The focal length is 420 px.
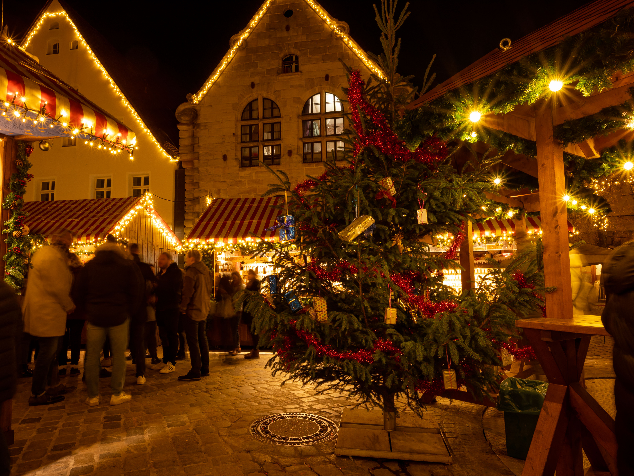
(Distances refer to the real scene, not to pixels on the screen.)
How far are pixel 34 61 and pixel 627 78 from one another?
6.48m

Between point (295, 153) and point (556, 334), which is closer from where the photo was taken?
point (556, 334)

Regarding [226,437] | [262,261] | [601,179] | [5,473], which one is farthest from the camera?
[262,261]

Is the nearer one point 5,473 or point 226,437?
point 5,473

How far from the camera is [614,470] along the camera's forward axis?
2.79 m

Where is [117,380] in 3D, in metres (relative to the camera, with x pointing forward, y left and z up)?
(5.10, 2.47, -1.76)

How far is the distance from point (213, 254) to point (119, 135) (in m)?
7.50

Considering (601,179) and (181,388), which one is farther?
(601,179)

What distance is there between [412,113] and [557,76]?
1.12 metres

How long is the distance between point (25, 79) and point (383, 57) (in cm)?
331

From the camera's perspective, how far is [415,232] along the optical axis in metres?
3.99

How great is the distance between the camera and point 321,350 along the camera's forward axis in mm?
3504

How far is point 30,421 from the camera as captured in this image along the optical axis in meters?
4.46

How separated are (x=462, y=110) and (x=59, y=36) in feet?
56.1

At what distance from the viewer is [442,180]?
375cm

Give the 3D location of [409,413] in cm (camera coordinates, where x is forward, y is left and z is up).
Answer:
(470, -102, -195)

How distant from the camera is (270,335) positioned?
394 cm

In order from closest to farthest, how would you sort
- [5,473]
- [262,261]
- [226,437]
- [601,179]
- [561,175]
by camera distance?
[5,473], [561,175], [226,437], [601,179], [262,261]

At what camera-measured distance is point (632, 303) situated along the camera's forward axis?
84.1 inches

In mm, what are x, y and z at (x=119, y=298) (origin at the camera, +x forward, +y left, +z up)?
(4934, 2358, -717)

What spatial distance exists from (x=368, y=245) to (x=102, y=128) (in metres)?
3.18

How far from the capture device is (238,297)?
12.9 feet

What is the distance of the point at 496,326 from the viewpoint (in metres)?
3.44
